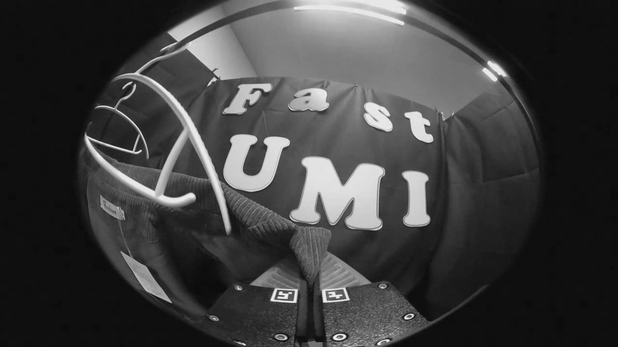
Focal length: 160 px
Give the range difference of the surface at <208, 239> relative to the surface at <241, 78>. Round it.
-70cm

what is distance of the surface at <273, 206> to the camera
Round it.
56cm

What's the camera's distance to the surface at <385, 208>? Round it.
54cm

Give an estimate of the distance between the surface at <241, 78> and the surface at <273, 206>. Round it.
107cm

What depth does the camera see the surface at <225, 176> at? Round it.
62cm

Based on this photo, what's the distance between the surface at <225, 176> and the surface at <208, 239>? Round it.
56cm

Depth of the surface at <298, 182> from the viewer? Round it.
60cm

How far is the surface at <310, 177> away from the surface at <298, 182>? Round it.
5cm

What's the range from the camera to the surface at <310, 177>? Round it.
59cm

